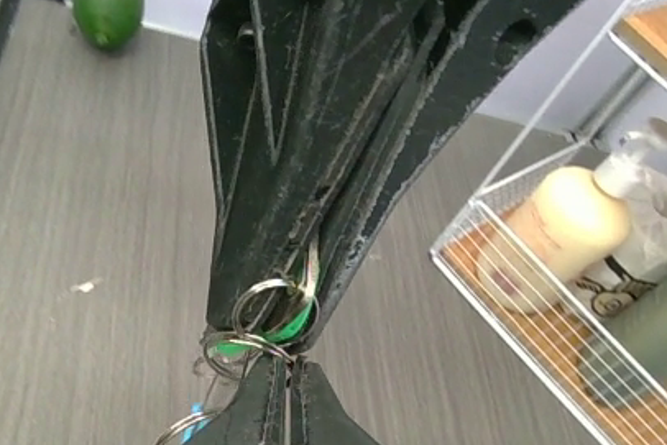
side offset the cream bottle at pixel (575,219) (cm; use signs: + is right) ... 21.1
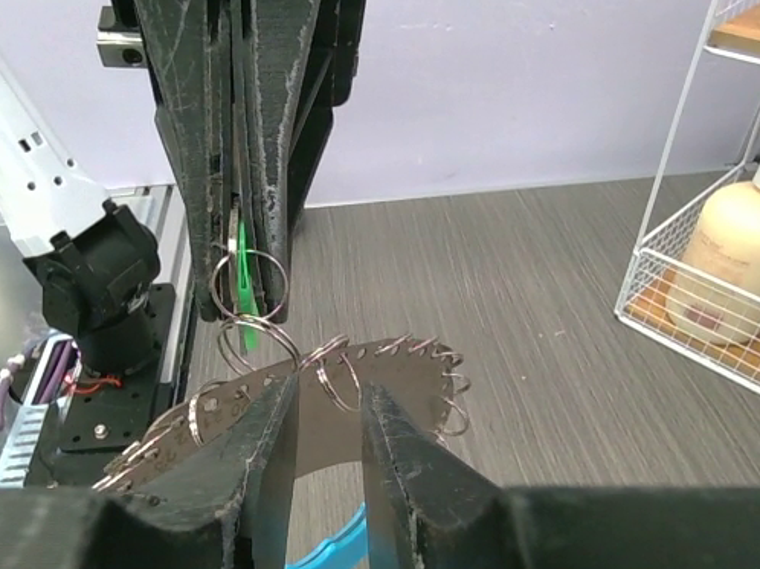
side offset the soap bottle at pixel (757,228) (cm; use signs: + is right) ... 30.5
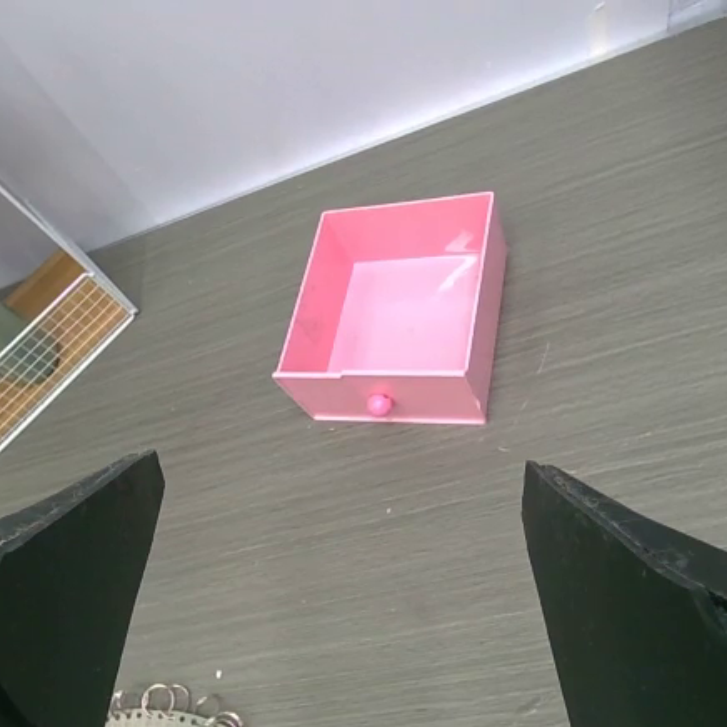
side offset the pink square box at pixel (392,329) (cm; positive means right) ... 3.9
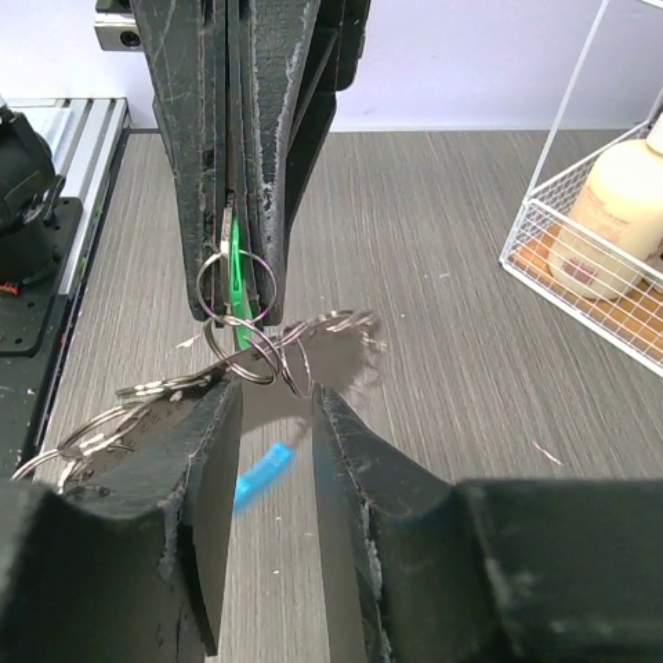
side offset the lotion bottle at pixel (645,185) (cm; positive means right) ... 26.4
